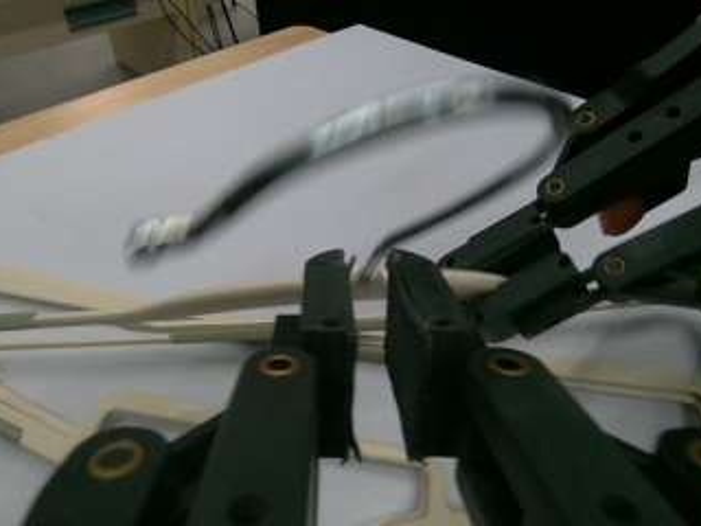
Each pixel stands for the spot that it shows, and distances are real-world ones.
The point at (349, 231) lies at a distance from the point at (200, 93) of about 0.237 meters.
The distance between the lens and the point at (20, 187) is 0.322 meters.
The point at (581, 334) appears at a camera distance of 0.264 meters.
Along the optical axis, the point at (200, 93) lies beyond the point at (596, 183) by 0.301 meters.
